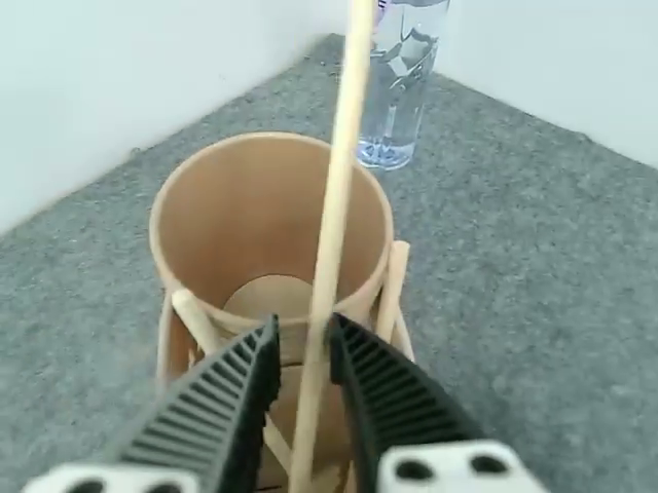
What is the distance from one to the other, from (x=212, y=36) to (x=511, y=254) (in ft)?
1.07

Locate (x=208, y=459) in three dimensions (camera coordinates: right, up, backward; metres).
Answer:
(-0.018, -0.036, -0.077)

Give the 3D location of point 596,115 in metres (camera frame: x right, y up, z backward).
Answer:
(0.269, 0.120, -0.453)

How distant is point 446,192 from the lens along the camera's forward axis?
381 millimetres

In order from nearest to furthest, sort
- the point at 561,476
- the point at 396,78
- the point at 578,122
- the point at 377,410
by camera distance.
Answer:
the point at 377,410 < the point at 561,476 < the point at 396,78 < the point at 578,122

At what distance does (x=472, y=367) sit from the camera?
306mm

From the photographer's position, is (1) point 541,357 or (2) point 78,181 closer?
(1) point 541,357

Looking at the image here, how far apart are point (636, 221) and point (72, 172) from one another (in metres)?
0.47

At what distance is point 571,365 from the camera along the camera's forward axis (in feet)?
1.03

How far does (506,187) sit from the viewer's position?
391mm

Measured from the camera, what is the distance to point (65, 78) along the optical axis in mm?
355

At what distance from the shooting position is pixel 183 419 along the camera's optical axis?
3.41 inches

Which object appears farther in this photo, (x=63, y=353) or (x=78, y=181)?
(x=78, y=181)

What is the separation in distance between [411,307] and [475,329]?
45 mm

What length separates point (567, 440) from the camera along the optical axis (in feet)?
0.94

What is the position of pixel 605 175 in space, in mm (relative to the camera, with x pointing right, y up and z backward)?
(250, 56, -410)

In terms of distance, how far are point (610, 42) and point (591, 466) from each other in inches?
13.99

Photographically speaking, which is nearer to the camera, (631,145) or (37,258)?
(37,258)

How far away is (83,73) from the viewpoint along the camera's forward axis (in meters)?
0.36

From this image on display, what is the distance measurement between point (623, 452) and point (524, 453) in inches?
2.57

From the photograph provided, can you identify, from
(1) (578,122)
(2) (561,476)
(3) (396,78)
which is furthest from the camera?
(1) (578,122)

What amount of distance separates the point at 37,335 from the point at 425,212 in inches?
11.13

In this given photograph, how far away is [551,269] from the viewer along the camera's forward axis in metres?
0.35
